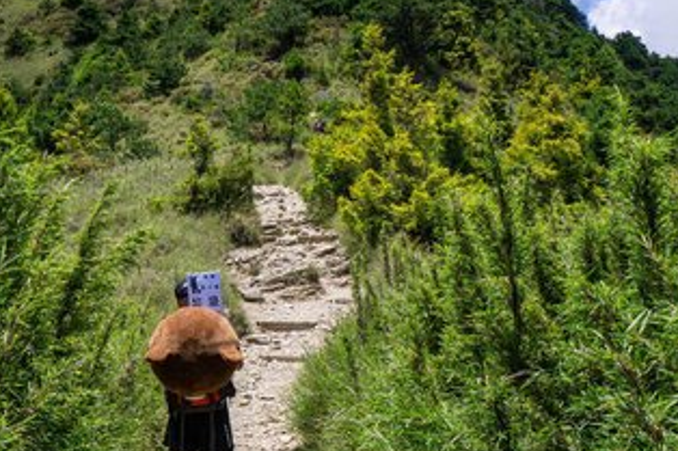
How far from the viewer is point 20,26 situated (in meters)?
46.8

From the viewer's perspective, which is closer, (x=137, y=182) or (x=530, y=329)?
(x=530, y=329)

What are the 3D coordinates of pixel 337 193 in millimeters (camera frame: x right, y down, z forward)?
(-64, -734, 17629)

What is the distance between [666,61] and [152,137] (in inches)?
1550

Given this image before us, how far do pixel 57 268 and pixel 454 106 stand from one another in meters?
17.8

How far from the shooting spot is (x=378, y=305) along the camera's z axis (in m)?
6.68

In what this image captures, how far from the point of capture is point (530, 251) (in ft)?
11.7

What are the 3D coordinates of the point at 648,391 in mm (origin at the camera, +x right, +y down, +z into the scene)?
(765, 405, 2230)

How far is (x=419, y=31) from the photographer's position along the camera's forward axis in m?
31.3

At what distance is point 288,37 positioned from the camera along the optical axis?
33600 mm

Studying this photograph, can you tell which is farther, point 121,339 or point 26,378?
point 121,339

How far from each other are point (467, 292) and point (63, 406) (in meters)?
1.82

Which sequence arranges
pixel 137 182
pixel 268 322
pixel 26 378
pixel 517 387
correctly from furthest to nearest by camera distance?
pixel 137 182 → pixel 268 322 → pixel 517 387 → pixel 26 378

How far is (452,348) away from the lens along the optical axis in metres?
3.79

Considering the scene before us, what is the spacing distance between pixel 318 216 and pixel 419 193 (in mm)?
5755

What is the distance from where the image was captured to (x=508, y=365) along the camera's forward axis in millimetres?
3409

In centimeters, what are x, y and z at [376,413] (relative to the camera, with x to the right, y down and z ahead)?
(19, 105, 481)

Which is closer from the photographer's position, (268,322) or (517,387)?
(517,387)

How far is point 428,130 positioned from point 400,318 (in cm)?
1087

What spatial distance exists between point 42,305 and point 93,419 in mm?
1303

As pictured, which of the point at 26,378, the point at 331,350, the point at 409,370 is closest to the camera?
the point at 26,378

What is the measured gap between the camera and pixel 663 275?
269 cm

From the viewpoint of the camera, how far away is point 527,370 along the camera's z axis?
3340 millimetres
